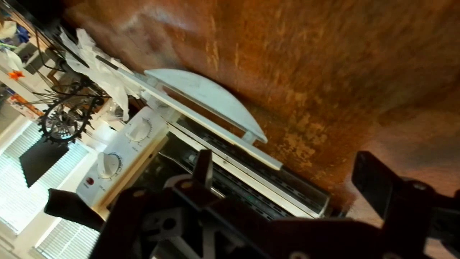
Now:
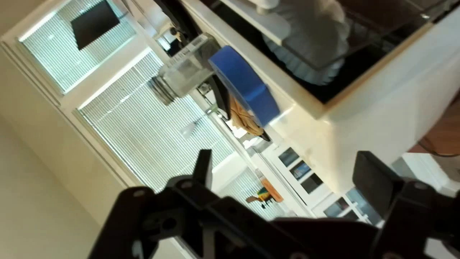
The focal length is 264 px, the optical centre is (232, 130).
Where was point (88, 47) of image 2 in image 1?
[41, 178]
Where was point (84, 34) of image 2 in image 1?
[33, 169]
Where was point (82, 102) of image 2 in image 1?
[38, 238]
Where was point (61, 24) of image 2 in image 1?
[10, 162]
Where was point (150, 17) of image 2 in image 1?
[100, 137]
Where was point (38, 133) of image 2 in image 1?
out of view
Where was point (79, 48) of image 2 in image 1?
[29, 185]
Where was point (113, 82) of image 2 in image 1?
hidden
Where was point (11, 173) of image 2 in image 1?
out of view
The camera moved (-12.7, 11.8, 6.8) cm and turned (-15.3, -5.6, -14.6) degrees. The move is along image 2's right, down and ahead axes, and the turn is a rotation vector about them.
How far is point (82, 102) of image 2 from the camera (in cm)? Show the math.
In image 1: (38, 238)
Lens distortion: small
With the camera's turn undone = (38, 238) rotated by (15.3, 5.6, 14.6) degrees = (72, 116)
Parallax in y = 116 - 102 = 14 px
Pixels from centre = 116 - 130 = -14 px
Depth = (focal length * move down - pixels from centre * move ahead) / parallax = (264 * 11.8 - (-14) * 6.8) / 14 = (3115.2 - (-95.2)) / 14 = 3210.4 / 14 = 229.3 cm
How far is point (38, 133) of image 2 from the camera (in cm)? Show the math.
In image 1: out of view, so can't triangulate
Depth ≈ 230.9 cm
